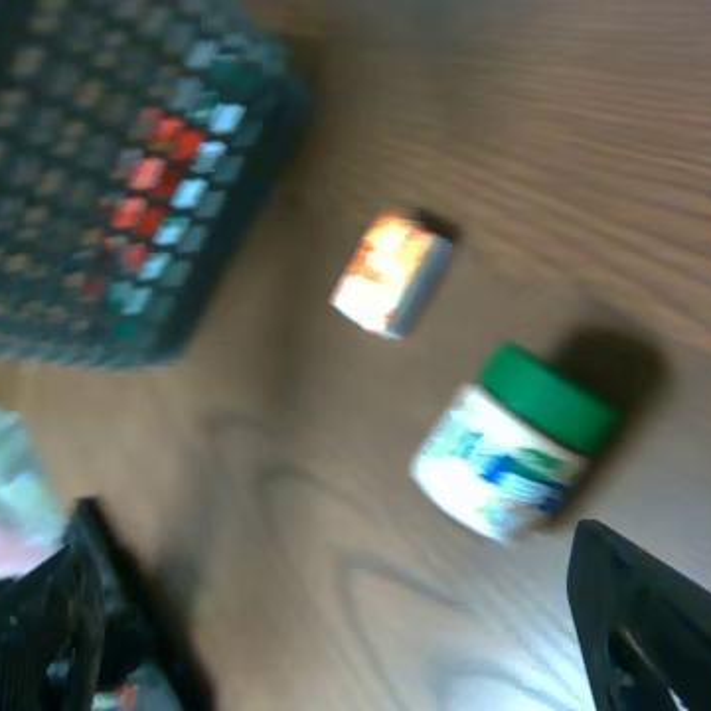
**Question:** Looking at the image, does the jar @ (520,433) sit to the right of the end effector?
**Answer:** Yes

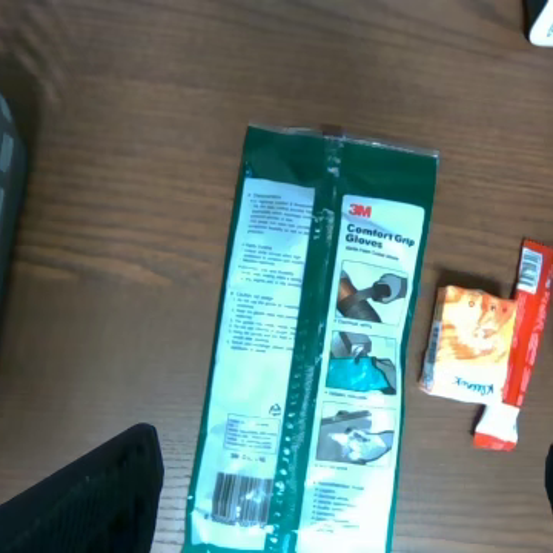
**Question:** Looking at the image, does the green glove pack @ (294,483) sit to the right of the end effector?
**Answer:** No

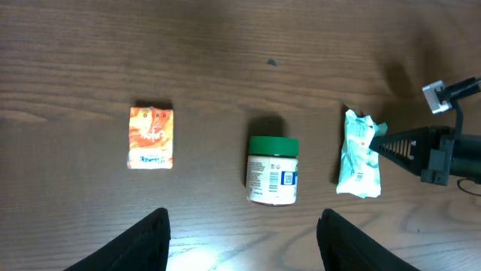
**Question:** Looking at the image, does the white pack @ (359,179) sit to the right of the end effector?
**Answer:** Yes

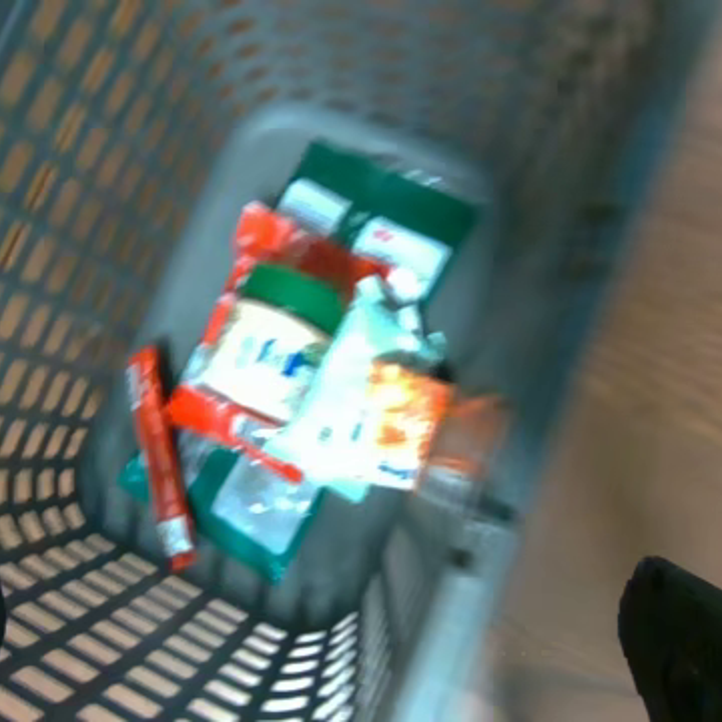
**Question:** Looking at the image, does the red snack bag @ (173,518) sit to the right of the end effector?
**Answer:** No

